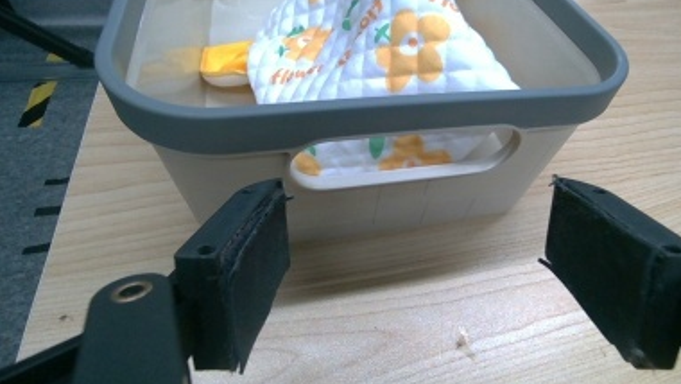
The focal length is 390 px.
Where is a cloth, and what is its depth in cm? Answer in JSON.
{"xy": [368, 36], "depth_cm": 15.2}
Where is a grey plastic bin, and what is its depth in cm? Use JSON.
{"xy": [226, 140], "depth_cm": 11.4}
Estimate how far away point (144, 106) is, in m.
0.108
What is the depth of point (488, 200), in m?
0.187
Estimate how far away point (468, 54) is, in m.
0.143
